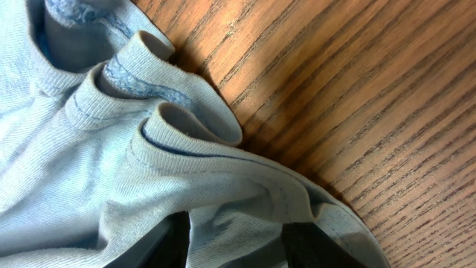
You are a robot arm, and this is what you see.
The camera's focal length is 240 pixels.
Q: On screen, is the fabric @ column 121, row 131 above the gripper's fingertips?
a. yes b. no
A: a
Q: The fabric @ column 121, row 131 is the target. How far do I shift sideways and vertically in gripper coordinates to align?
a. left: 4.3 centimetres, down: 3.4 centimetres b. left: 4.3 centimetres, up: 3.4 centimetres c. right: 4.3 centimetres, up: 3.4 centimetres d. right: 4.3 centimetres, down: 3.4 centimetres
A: b
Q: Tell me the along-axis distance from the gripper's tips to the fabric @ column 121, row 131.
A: 1.0 centimetres.
